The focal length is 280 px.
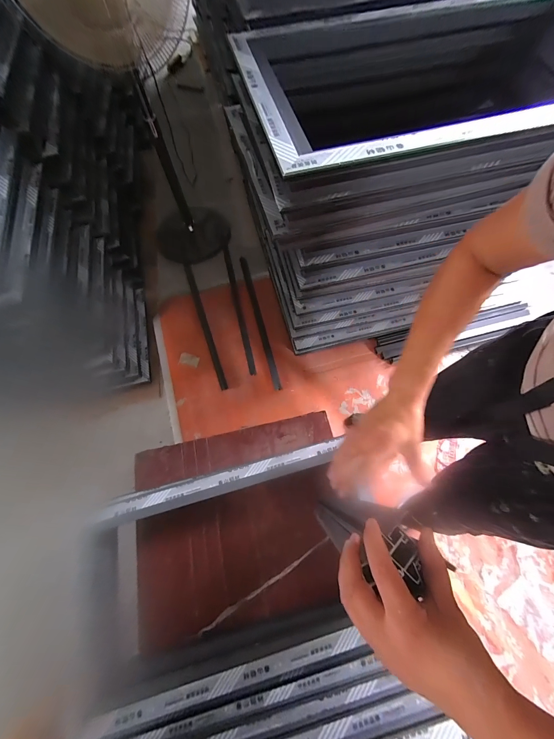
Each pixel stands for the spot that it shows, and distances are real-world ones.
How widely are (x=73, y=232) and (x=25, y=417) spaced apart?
745 millimetres

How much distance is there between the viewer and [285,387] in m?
1.28

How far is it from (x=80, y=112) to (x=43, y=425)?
136.7 cm

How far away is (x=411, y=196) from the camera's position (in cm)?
64.6

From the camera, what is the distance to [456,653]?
0.22 m

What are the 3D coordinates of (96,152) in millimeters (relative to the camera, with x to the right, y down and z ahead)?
(-861, -1038, 1339)

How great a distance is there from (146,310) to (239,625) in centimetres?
140.0

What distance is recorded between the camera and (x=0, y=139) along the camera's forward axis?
79.1 centimetres

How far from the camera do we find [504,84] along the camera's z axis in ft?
2.98

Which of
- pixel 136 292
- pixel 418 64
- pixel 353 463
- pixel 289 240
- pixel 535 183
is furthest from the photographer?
pixel 136 292

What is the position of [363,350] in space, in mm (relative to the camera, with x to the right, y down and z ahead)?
(423, -95, 1373)

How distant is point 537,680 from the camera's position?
89.9cm

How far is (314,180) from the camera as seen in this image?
52.7 cm

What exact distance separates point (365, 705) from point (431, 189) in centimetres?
116.7

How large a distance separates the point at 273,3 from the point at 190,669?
5.974 feet

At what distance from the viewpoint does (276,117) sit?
0.56m

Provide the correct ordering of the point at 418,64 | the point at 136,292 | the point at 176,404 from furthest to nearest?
the point at 136,292, the point at 176,404, the point at 418,64

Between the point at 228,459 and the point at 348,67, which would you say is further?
the point at 228,459

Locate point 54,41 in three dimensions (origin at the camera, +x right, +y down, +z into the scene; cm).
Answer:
(-68.2, -100.8, 86.1)

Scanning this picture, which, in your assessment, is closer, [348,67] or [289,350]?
[348,67]

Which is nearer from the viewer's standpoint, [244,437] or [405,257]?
[405,257]

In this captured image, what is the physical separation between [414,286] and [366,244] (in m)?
0.38

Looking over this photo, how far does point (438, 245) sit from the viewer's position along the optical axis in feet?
2.88
